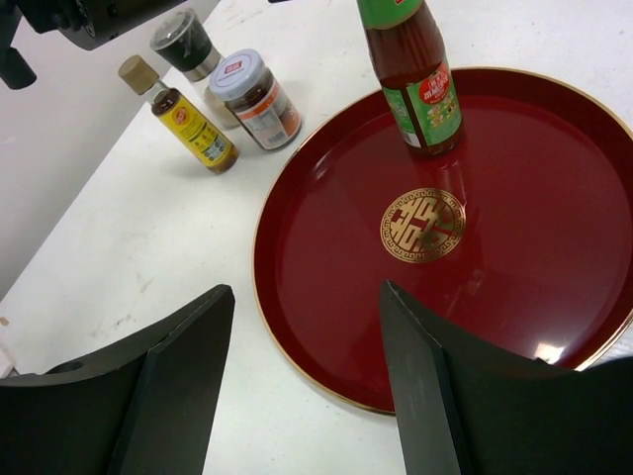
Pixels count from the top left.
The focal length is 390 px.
How far should I advance the hand so its fingertips are level with the small tan-capped bottle at 183,117? Roughly is fine.
28 centimeters
With respect to the gripper, is the small tan-capped bottle at 183,117 located on the left or on the right?
Left
